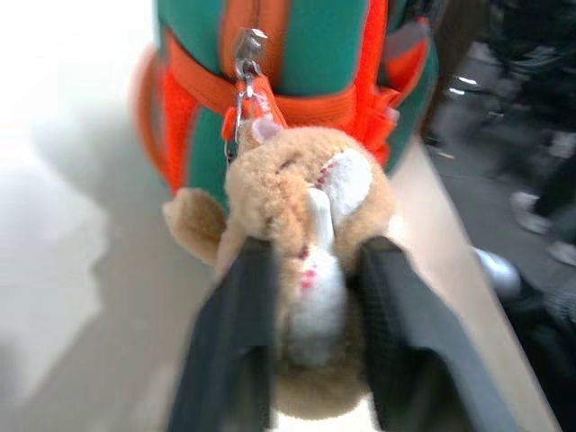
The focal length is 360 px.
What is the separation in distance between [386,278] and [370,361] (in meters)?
0.02

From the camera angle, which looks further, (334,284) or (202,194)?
(202,194)

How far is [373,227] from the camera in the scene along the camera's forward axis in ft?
0.29

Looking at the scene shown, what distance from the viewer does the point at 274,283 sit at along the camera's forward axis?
2.81 inches

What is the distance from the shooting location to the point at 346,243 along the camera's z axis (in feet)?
0.28

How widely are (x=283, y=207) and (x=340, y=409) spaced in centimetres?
4.7

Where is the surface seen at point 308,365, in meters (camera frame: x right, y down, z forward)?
(0.004, 0.033, 0.077)

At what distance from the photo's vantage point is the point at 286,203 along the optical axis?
0.08 meters

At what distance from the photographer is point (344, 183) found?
8.9 cm

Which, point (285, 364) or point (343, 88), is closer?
point (285, 364)

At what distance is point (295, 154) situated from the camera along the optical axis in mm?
91

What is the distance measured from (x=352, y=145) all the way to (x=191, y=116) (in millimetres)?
79

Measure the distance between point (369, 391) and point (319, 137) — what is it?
6.3 cm

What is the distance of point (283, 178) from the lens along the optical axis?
0.282 ft

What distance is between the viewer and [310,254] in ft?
0.27

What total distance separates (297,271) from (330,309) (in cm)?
1.1

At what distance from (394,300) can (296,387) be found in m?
0.03

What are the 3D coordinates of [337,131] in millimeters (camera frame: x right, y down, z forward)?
(14, -24, 98)

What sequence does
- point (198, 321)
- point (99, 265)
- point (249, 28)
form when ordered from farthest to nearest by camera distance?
point (99, 265), point (249, 28), point (198, 321)

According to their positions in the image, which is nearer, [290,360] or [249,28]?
[290,360]

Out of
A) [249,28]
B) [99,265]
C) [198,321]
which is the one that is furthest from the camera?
[99,265]

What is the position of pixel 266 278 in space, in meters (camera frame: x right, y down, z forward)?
(-0.004, 0.012, 0.071)

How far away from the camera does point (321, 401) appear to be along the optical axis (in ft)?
0.25
